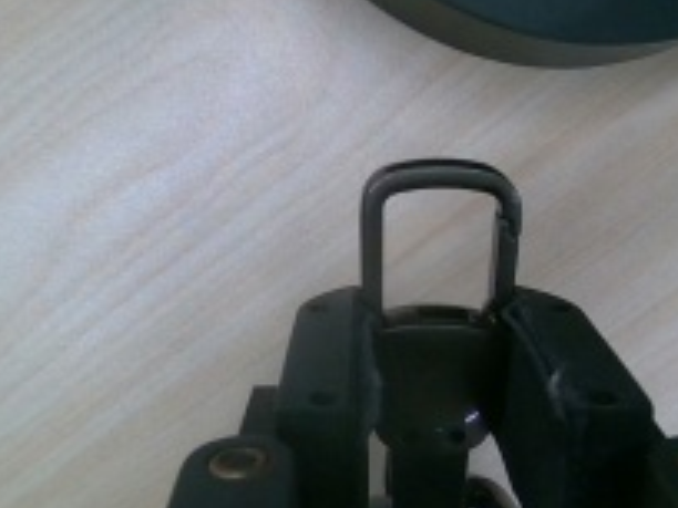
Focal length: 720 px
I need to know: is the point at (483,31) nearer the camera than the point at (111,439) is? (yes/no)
Yes.

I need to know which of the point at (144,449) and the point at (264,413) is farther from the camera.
The point at (144,449) is further away.

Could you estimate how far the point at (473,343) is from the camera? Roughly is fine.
Looks like 0.11 metres.

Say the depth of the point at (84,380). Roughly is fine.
Somewhere near 0.17 metres.

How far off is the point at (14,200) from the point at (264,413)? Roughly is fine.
Roughly 0.11 metres in a straight line.

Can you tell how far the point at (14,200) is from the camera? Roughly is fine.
The point at (14,200) sits about 0.17 metres away.

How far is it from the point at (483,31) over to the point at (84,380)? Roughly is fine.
About 0.12 metres.

